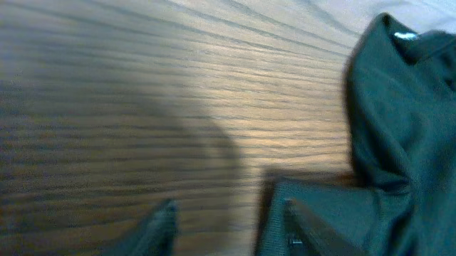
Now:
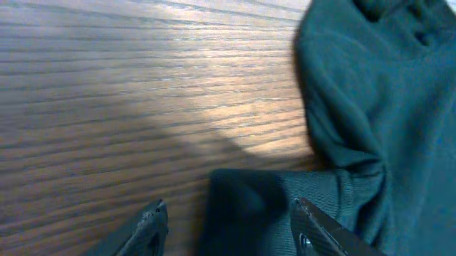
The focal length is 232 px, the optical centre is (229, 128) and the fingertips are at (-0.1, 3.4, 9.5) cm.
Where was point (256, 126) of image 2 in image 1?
[311, 139]
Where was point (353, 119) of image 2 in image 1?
[389, 146]
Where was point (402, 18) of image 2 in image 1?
[436, 65]
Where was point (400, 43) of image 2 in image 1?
[431, 86]
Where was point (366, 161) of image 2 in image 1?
[398, 182]
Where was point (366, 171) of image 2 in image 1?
[397, 190]
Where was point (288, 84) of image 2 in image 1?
[337, 109]
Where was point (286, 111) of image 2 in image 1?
[334, 131]
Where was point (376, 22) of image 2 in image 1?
[413, 66]
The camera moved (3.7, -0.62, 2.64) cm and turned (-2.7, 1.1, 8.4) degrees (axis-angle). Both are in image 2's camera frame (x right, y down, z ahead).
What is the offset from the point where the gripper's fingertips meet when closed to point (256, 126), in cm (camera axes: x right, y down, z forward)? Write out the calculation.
Match in image 1: (311, 139)
Lens distortion: small
Corrected for the turn = (311, 139) rotated by (2.7, -1.1, -8.4) degrees = (306, 116)
Disparity in x = 306 - 256 = 50 px
Pixels from centre = 306 - 229 = 77 px
Depth = (focal length × move right - pixels from centre × move ahead) / disparity = (232 × 3.7 - 77 × 2.64) / 50 = (858.4 - 203.28) / 50 = 655.12 / 50 = 13.1 cm
Right of the camera = (x - centre x) × depth / focal length = (256 - 229) × 13.1 / 232 = 1.5 cm
Down from the camera = (y - centre y) × depth / focal length = (126 - 128) × 13.1 / 232 = -0.1 cm
From the fingertips = (right, down, depth) - fingertips = (1.5, -0.1, 13.1) - (-0.1, 3.4, 9.5) = (1.6, -3.5, 3.6) cm
Is that point where the fingertips would close? no
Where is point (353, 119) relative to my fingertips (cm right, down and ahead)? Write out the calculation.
Match in image 1: (389, 146)
Lens distortion: small
Corrected for the turn = (389, 146) rotated by (2.7, -1.1, -8.4) degrees = (383, 112)
Disparity in x = 383 - 353 = 30 px
Pixels from centre = 383 - 229 = 154 px
Depth = (focal length × move right - pixels from centre × move ahead) / disparity = (232 × 3.7 - 154 × 2.64) / 30 = (858.4 - 406.56) / 30 = 451.84 / 30 = 15.1 cm
Right of the camera = (x - centre x) × depth / focal length = (353 - 229) × 15.1 / 232 = 8.1 cm
Down from the camera = (y - centre y) × depth / focal length = (119 - 128) × 15.1 / 232 = -0.6 cm
From the fingertips = (right, down, depth) - fingertips = (8.1, -0.6, 15.1) - (-0.1, 3.4, 9.5) = (8.2, -4.0, 5.6) cm
Is that point where the fingertips would close? no
